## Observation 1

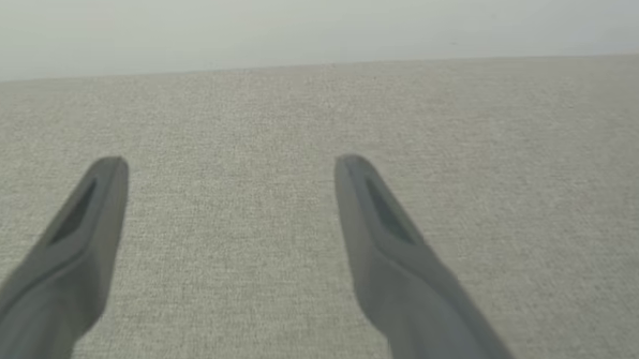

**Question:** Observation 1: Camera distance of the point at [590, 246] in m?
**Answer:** 0.269 m.

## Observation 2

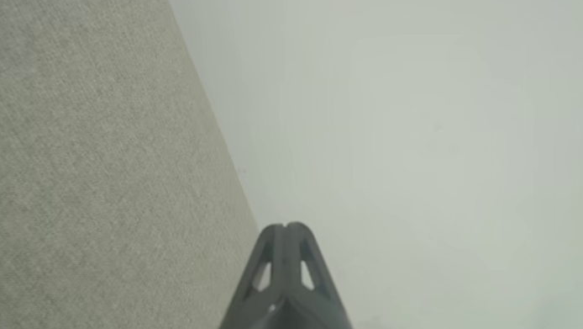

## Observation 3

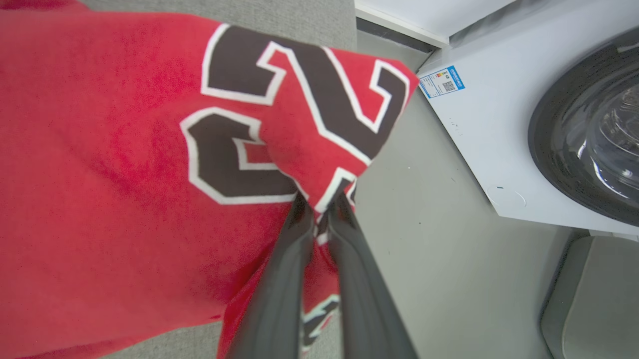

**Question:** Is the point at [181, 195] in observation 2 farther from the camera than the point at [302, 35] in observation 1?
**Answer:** No.

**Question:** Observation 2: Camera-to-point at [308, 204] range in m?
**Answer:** 0.735 m.

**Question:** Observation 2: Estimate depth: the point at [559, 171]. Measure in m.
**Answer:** 0.664 m.

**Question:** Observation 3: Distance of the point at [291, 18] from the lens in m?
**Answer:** 0.172 m.

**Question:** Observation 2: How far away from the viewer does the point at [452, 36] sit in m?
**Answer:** 0.584 m.

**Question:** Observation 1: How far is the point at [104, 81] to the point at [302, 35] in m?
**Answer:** 0.279 m.

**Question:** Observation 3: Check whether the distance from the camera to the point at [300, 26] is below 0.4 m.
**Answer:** Yes.

